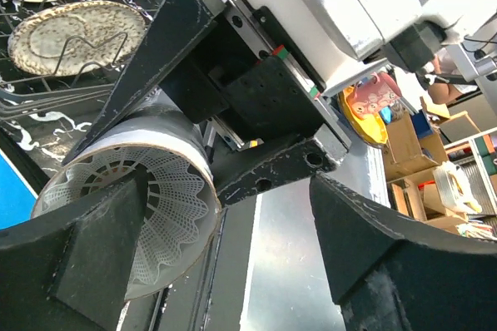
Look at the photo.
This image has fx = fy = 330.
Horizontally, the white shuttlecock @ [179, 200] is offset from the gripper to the left.
